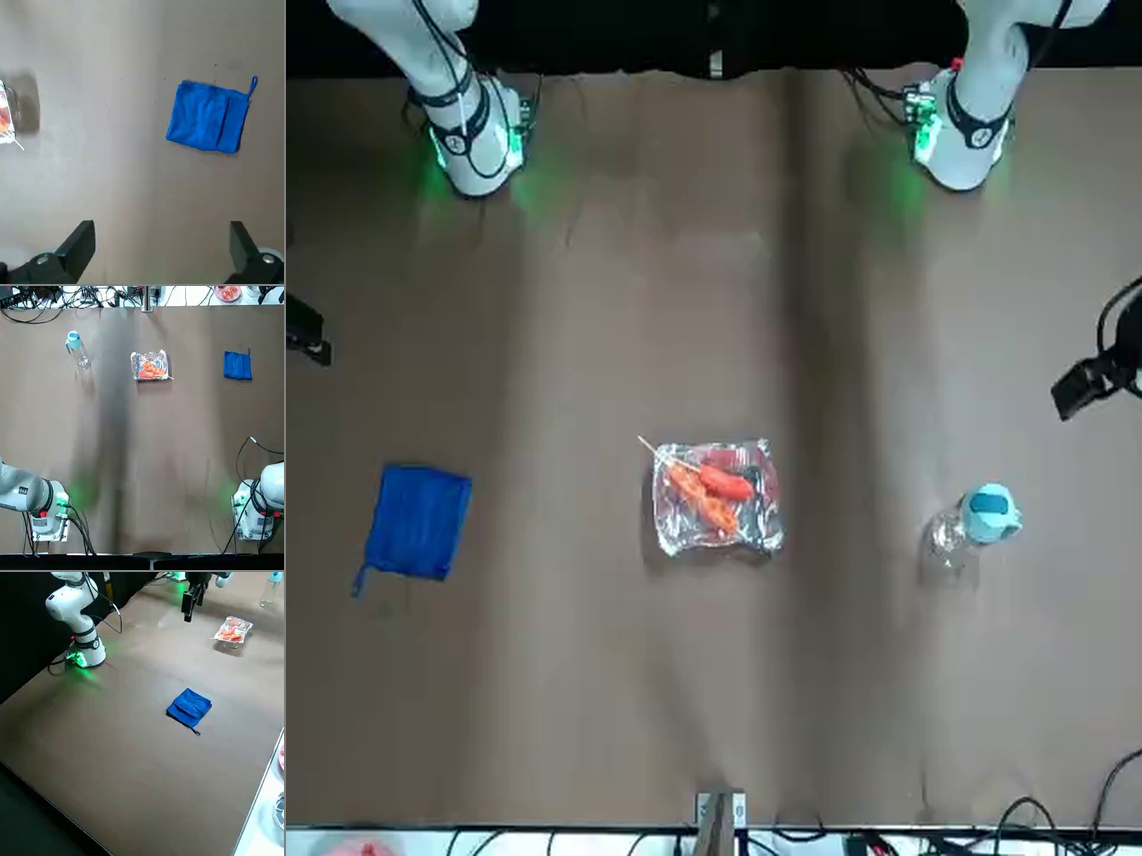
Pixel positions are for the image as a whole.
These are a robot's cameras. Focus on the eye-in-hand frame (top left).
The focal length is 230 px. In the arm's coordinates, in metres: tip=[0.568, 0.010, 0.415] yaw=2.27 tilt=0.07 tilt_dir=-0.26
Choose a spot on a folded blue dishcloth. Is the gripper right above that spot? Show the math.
Folded blue dishcloth: pixel (209, 116)
Going straight down, the gripper lands at: (183, 139)
Gap right in the image ≈ 0.062 m
Gap up in the image ≈ 0.055 m
Image right, in the arm's axes = (cos(yaw), sin(yaw)) = (cos(2.27), sin(2.27)) = (-0.644, 0.765)
Image up, in the arm's axes = (-sin(yaw), cos(yaw)) = (-0.765, -0.644)
Move = gap right · image right + gap up · image up = 0.062 · (-0.644, 0.765) + 0.055 · (-0.765, -0.644) = (-0.082, 0.012) m
Target = tip + move = (0.568, 0.010) + (-0.082, 0.012) = (0.486, 0.022) m
Distance to move = √((-0.082)² + 0.012²) = 0.083 m
Lined up (within 0.02 m)? 0.083 ≥ 0.02, so no
